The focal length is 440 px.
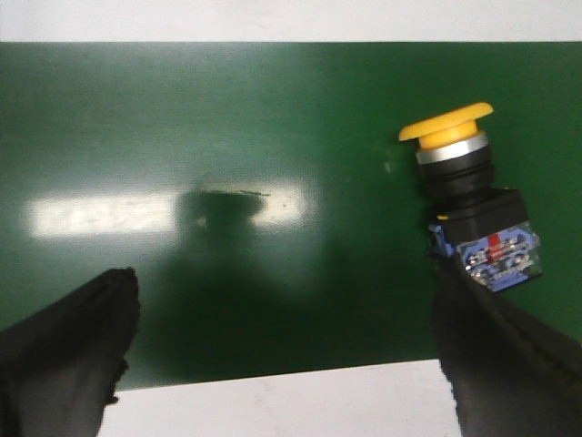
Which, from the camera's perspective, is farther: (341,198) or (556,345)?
(341,198)

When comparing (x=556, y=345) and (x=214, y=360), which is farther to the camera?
(x=214, y=360)

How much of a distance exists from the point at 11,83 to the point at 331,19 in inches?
5.73

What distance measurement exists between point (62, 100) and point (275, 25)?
101 mm

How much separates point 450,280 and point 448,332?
0.038 feet

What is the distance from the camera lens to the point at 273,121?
0.205 m

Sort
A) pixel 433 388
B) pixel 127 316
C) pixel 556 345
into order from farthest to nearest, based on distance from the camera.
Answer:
pixel 433 388 → pixel 127 316 → pixel 556 345

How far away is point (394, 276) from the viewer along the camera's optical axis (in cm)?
21.2

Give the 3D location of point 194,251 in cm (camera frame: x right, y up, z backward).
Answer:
(-4.4, -2.4, -20.0)

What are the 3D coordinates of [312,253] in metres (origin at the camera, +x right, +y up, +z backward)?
(0.010, -0.026, -0.207)

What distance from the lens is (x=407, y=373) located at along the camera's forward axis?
0.215m

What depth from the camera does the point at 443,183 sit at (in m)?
0.192

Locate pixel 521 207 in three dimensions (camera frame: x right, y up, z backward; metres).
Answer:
(0.097, -0.004, -0.190)

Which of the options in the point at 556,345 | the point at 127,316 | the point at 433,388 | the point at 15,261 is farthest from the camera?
the point at 433,388

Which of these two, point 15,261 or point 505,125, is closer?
point 15,261

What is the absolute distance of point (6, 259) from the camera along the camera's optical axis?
0.189m

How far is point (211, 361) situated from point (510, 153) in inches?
6.81

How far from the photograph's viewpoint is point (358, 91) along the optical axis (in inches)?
8.30

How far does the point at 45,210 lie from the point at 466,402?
176 mm

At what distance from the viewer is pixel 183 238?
200 millimetres

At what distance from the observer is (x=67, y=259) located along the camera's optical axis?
0.632 ft

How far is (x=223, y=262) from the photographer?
0.202m

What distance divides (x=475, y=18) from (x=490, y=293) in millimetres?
182
